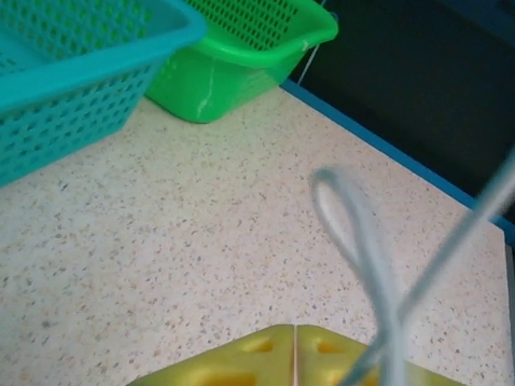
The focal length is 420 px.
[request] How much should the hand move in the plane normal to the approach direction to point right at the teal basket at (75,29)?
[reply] Move 0.175 meters to the left and 0.039 meters up.
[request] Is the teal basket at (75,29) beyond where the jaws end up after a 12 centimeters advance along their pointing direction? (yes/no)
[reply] yes
